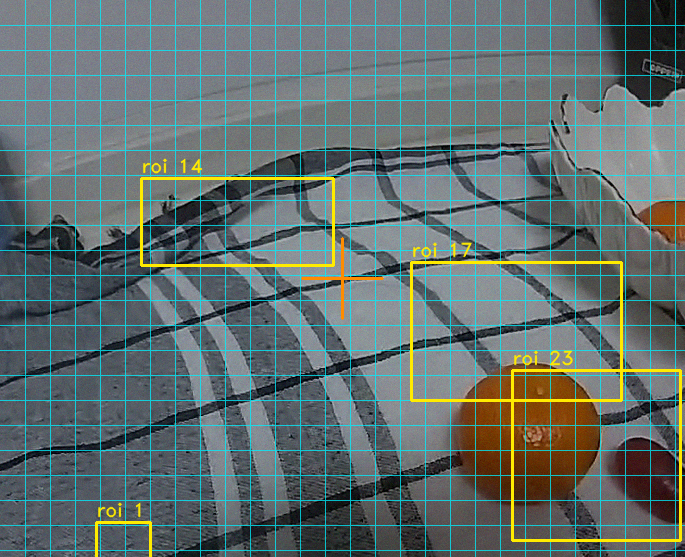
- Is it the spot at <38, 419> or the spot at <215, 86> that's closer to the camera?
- The spot at <38, 419>.
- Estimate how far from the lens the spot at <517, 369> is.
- Approx. 18.4 cm.
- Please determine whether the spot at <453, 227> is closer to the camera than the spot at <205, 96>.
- Yes.
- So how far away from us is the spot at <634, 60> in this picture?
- Approx. 46.7 cm.
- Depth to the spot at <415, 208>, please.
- Approx. 36.4 cm.
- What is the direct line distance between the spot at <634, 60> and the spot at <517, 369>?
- Approx. 41.8 cm.
